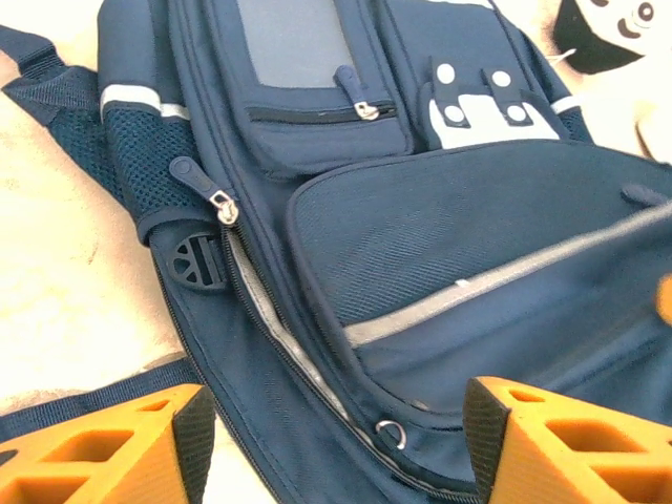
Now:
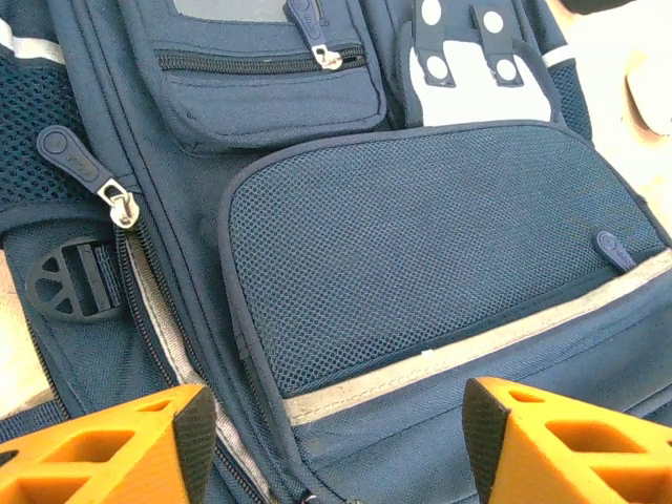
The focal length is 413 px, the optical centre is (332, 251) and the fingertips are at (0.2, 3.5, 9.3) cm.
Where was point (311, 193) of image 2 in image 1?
[354, 197]
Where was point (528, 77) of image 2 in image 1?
[537, 117]
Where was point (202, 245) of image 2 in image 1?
[280, 235]
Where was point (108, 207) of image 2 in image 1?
[217, 210]
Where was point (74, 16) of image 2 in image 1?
[195, 88]
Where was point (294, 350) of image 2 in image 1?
[350, 295]
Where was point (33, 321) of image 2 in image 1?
[170, 290]
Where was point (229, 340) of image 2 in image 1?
[300, 294]
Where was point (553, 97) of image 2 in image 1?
[561, 131]
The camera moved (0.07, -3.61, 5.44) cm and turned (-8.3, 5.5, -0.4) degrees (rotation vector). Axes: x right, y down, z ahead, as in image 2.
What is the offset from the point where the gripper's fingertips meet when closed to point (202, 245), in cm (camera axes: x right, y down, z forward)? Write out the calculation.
Same point in image 1: (280, 235)
Lens distortion: small
Corrected for the turn = (280, 235) rotated by (8.3, -5.5, 0.4) degrees = (238, 173)
Parallax in y = 173 - 245 = -72 px
Pixels from centre = 173 - 251 = -78 px
Depth = (focal length * move down - pixels from centre * move ahead) / parallax = (413 * (-3.61) - (-78) * 5.44) / (-72) = (-1490.93 - (-424.32)) / (-72) = -1066.61 / (-72) = 14.8 cm
Right of the camera = (x - centre x) * depth / focal length = (202 - 332) * 14.8 / 413 = -4.7 cm
Down from the camera = (y - centre y) * depth / focal length = (245 - 251) * 14.8 / 413 = -0.2 cm
From the fingertips = (right, down, depth) - fingertips = (-4.7, -0.2, 14.8) - (0.2, 3.5, 9.3) = (-4.9, -3.7, 5.5) cm
Between the fingers? no
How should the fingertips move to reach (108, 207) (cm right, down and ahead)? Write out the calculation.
Same point in image 1: (217, 210)
Lens distortion: small
Corrected for the turn = (217, 210) rotated by (8.3, -5.5, 0.4) degrees = (170, 145)
Parallax in x = 170 - 108 = 62 px
Pixels from centre = 170 - 332 = -162 px
Depth = (focal length * move right - pixels from centre * move ahead) / parallax = (413 * 0.07 - (-162) * 5.44) / 62 = (28.91 - (-881.28)) / 62 = 910.19 / 62 = 14.7 cm
Right of the camera = (x - centre x) * depth / focal length = (108 - 332) * 14.7 / 413 = -8.0 cm
Down from the camera = (y - centre y) * depth / focal length = (207 - 251) * 14.7 / 413 = -1.6 cm
From the fingertips = (right, down, depth) - fingertips = (-8.0, -1.6, 14.7) - (0.2, 3.5, 9.3) = (-8.2, -5.1, 5.4) cm
Between the fingers? no
